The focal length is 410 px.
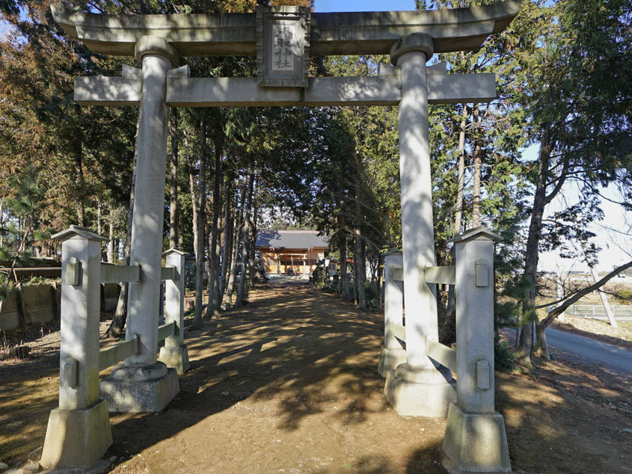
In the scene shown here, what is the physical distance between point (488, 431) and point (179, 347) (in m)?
4.01

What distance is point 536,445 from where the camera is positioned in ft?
12.7

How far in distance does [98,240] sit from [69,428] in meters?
1.47

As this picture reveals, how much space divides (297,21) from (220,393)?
4584 millimetres

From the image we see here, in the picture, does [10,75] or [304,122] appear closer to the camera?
[10,75]

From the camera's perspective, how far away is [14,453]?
306 cm

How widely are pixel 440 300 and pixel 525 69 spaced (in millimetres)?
5807

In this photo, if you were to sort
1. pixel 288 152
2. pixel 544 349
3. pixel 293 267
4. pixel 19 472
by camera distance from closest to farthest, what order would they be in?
pixel 19 472, pixel 544 349, pixel 288 152, pixel 293 267

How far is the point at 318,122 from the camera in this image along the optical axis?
15.1 m

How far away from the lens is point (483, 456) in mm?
3268

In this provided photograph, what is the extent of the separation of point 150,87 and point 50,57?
7019mm

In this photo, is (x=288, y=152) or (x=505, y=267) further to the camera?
(x=288, y=152)

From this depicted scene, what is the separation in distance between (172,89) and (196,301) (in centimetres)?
698

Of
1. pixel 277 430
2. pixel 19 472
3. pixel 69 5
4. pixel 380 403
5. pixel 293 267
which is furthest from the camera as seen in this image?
pixel 293 267

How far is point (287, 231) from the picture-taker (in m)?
43.8

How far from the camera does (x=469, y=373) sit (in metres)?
3.41

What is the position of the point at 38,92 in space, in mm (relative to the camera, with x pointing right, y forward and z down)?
(-6866, 9397, -3585)

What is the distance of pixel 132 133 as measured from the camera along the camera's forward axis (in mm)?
11300

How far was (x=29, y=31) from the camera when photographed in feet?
21.4

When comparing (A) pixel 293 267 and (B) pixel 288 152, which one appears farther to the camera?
(A) pixel 293 267

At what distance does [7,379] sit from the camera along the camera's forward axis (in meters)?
5.20

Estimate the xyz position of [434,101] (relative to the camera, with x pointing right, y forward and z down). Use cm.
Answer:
(140, 527, -165)

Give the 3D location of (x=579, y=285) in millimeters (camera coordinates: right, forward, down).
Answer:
(6199, 10695, 1168)
